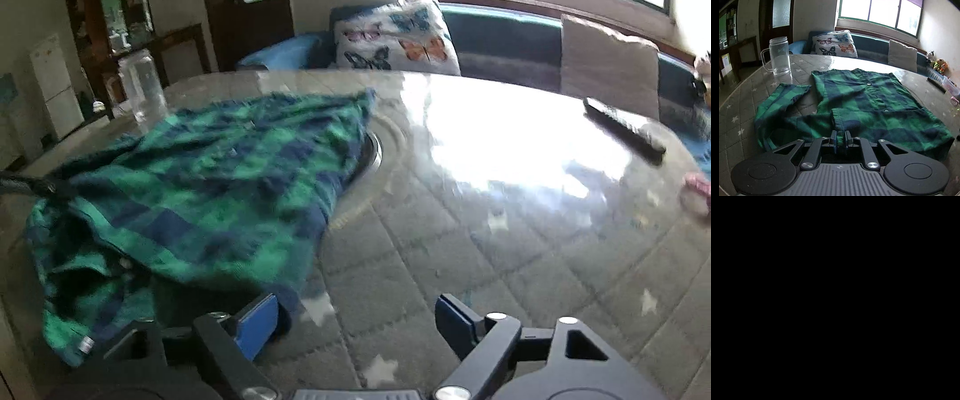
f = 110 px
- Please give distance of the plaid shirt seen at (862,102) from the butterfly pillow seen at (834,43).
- The direct distance between the plaid shirt seen at (862,102) and the butterfly pillow seen at (834,43) works out to 4.7 ft.
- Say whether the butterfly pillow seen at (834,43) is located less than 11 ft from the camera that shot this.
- Yes.
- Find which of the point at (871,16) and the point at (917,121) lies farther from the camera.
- When the point at (871,16) and the point at (917,121) are compared by camera distance, the farther is the point at (871,16).
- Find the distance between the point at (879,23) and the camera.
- The distance from the camera to the point at (879,23) is 6.6 ft.
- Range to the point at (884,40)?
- The z-distance from the camera to the point at (884,40) is 5.2 ft.
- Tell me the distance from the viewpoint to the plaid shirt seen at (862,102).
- The depth of the plaid shirt seen at (862,102) is 1.0 ft.
